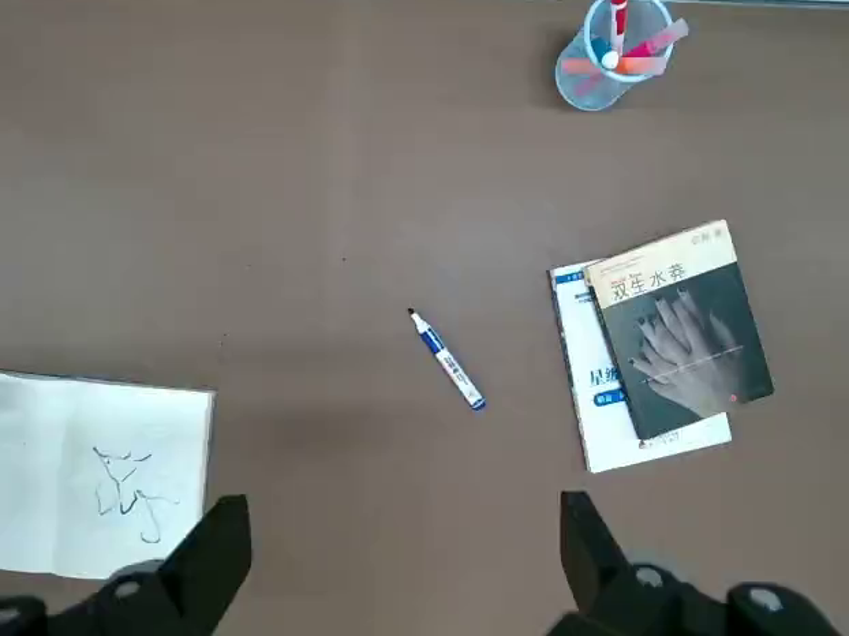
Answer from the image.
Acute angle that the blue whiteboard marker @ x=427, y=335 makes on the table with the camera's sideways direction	54°
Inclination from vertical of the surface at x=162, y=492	87°
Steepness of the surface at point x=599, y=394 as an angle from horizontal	3°
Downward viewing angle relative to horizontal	86°
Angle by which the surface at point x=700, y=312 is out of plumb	87°
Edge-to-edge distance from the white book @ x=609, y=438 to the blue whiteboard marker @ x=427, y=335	3.9 inches
